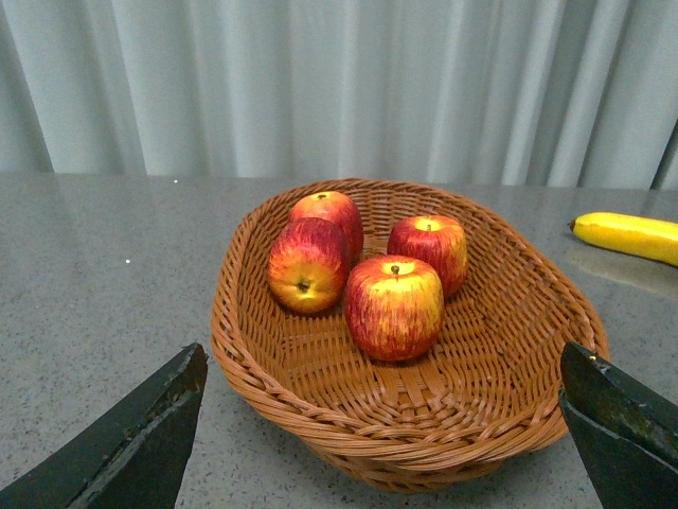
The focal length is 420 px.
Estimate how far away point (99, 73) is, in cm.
63.5
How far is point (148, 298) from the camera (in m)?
0.38
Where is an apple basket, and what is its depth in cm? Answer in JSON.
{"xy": [277, 355], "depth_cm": 28.8}
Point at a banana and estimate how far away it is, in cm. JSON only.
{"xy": [646, 238], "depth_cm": 45.1}
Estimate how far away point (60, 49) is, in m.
0.59
